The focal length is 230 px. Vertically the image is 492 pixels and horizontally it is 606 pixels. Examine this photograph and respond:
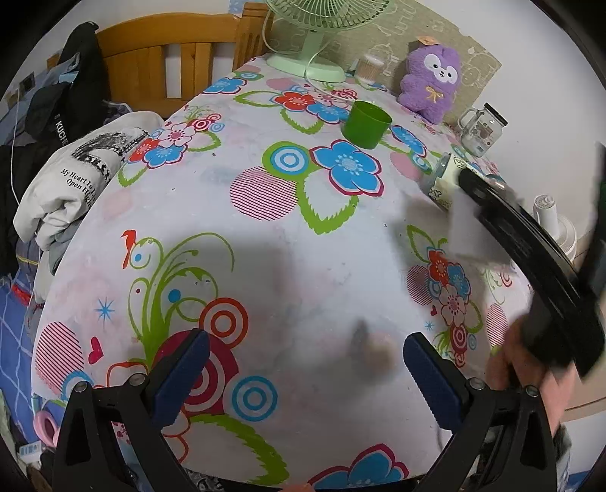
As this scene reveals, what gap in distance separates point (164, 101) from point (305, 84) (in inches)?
20.42

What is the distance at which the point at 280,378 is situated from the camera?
0.127m

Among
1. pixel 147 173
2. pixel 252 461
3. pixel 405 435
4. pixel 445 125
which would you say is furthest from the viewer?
pixel 445 125

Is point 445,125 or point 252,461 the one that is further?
point 445,125

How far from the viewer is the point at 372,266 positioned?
7.11 inches

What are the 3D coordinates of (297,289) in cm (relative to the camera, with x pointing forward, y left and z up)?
(15.6, 0.5, -1.7)

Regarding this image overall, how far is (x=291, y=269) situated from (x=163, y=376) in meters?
0.110

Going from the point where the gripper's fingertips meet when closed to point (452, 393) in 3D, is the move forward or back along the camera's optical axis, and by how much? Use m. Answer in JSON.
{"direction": "back", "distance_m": 0.069}

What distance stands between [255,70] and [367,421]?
515mm

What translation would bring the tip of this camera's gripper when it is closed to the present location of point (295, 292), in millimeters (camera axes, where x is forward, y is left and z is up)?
(24, 6, 16)

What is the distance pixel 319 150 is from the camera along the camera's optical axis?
0.756 feet

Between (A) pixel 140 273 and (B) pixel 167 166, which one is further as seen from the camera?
(B) pixel 167 166

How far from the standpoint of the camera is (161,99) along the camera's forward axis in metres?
0.493

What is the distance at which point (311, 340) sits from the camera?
0.143m

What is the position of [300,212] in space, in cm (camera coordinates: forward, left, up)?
(18.5, 0.3, 4.2)

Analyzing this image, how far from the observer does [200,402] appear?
108 millimetres

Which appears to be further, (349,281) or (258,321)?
(349,281)

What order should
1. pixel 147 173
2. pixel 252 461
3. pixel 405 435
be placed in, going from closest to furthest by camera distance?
pixel 252 461 → pixel 405 435 → pixel 147 173

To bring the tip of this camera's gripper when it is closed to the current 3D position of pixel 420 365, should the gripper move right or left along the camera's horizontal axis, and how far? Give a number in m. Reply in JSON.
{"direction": "right", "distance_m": 0.053}

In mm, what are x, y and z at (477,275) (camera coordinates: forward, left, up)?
(218, -202, -13)

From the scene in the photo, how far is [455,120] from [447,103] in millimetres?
133

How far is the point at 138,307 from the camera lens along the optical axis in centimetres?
12.0

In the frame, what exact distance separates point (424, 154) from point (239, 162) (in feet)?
0.942

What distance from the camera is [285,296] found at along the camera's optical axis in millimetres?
152

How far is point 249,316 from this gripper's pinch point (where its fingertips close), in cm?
3.5

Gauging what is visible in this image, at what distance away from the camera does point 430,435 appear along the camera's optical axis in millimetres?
127

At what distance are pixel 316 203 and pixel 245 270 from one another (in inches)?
3.38
